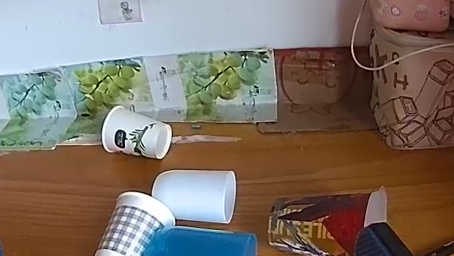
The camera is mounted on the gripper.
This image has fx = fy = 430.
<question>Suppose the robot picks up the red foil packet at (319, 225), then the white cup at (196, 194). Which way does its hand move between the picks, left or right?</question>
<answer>left</answer>
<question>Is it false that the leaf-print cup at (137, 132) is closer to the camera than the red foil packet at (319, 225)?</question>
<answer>yes</answer>
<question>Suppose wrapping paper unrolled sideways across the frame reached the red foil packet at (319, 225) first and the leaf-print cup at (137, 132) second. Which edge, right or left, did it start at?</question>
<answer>right</answer>
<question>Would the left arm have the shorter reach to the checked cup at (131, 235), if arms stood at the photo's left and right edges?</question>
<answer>yes</answer>
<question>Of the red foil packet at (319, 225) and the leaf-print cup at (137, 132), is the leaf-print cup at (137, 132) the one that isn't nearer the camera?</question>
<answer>yes</answer>
